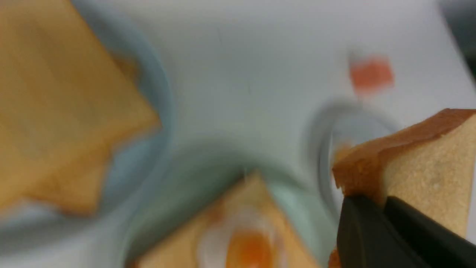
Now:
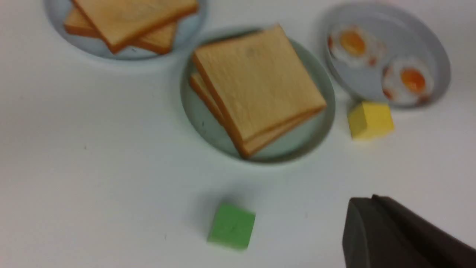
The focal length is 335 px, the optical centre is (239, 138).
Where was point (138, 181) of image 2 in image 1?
out of view
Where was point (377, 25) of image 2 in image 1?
[362, 133]
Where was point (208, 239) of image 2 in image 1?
out of view
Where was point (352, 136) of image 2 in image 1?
out of view
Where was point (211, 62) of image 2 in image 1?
out of view
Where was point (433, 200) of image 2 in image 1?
out of view
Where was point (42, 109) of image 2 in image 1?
out of view
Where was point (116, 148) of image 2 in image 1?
out of view
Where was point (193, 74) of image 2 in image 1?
out of view
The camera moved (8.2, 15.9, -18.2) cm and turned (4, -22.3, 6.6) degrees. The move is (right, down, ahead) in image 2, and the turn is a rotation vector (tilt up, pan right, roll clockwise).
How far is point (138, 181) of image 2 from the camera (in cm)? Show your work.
Same point in image 1: out of view, so can't triangulate
Estimated depth ≈ 33.2 cm
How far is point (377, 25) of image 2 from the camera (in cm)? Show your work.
Same point in image 1: (362, 133)
Lens distortion: small
Without the rotation = (362, 133) rotated by (-4, 22.3, -6.6) degrees = (545, 132)
Shift in x = 545 − 377 = 168 px
Pixels from centre = 545 − 239 = 306 px
Depth = (focal length × move right − pixels from centre × move ahead) / shift = (335 × 8.2 − 306 × (-18.2)) / 168 = (2747 − (-5569.2)) / 168 = 8316.2 / 168 = 49.5 cm
